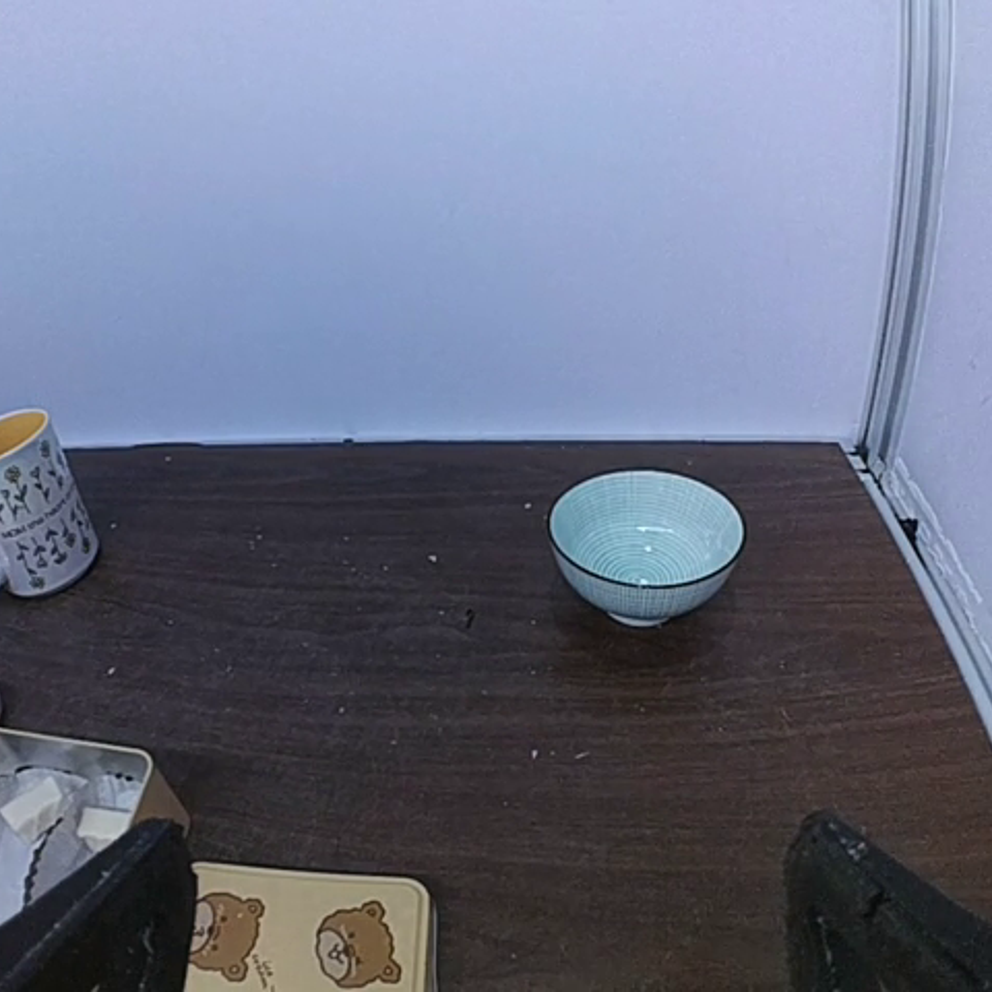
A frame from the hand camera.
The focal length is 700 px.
### Which side of the mug do I put my fingers on to slide it farther from the gripper, right or left, in the camera view?
right

### Turning the picture 90 degrees anticlockwise into portrait, which half would hold the mug, the bottom or top?
bottom

